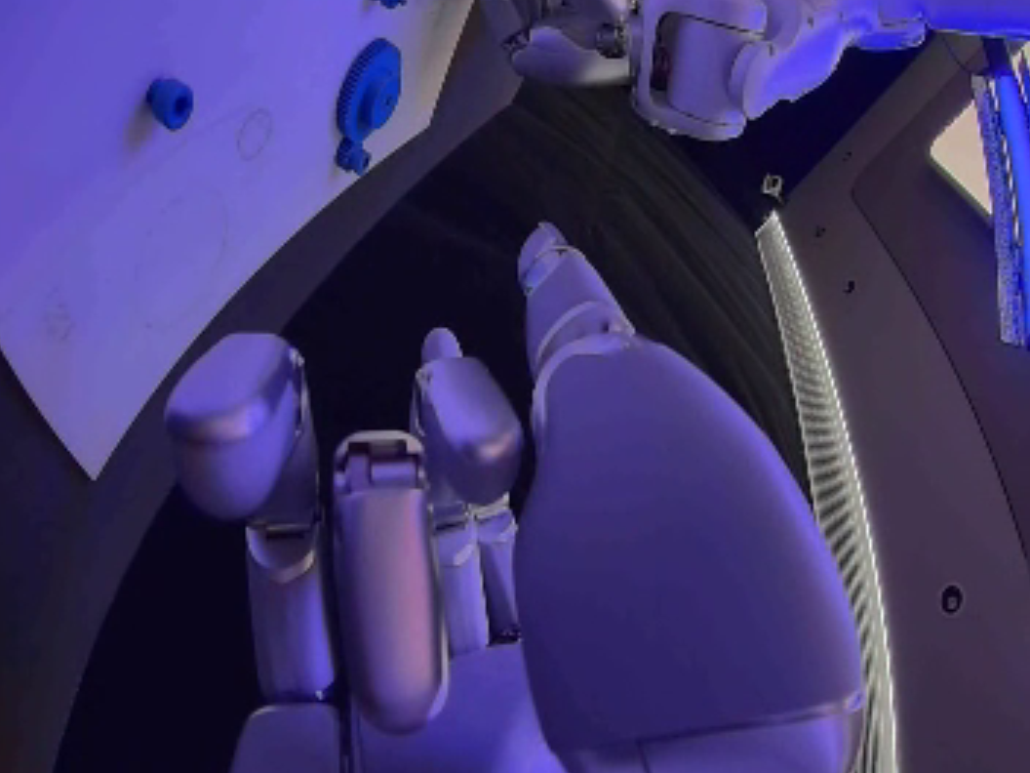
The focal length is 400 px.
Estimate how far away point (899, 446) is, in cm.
122.3
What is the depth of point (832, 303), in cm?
187.5
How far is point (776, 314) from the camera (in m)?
2.26
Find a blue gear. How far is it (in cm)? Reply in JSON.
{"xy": [370, 95], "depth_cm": 21.3}
